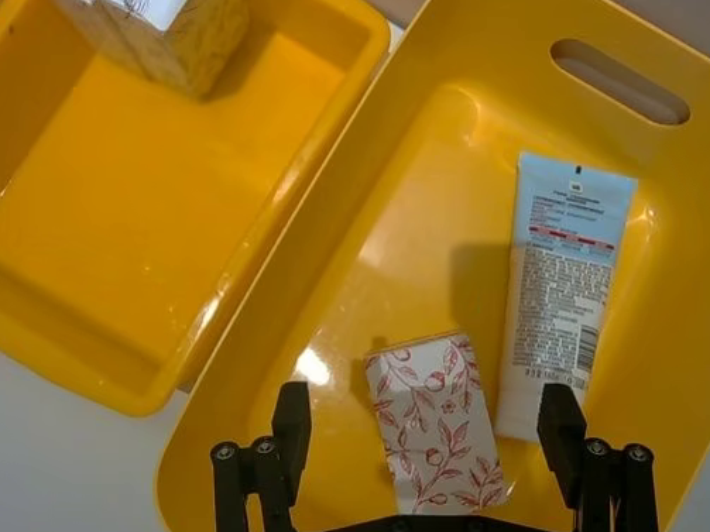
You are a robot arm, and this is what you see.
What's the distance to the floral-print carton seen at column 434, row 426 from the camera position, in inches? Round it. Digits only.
12

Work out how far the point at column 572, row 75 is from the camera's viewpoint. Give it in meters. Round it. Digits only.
0.30

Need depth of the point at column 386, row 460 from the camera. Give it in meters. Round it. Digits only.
0.34

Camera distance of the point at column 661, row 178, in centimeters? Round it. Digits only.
33

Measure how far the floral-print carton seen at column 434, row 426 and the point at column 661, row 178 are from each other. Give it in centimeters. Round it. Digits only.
20

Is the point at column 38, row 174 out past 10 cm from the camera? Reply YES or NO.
YES.

